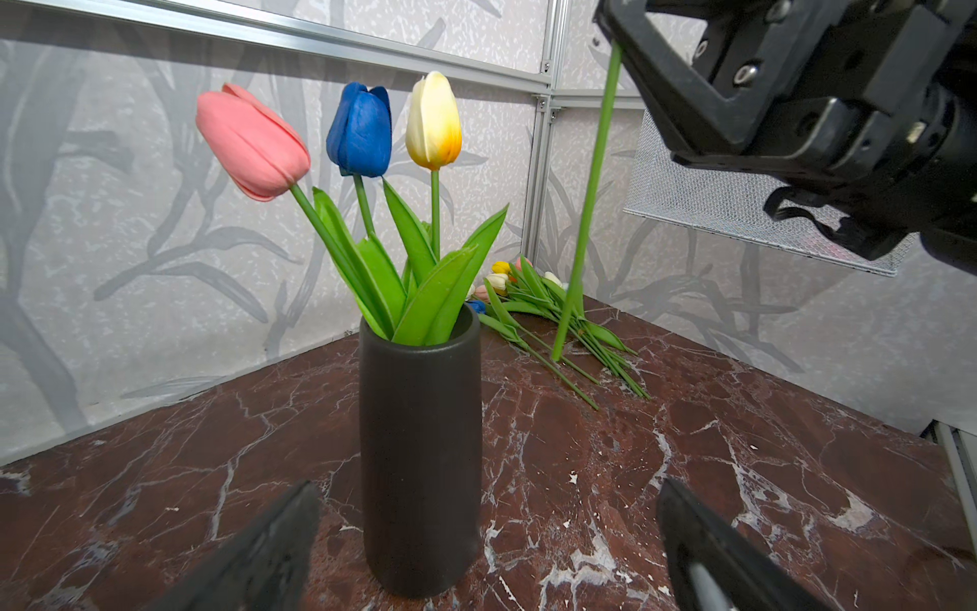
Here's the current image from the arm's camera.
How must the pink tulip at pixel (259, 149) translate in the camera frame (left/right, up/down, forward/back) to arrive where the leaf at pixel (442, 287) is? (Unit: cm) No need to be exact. 8 centimetres right, 6 centimetres down and 3 centimetres forward.
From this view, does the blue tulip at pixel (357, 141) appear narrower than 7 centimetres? Yep.
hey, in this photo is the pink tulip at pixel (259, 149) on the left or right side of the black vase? Left.
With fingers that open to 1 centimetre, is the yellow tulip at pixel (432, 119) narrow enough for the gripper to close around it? Nope.
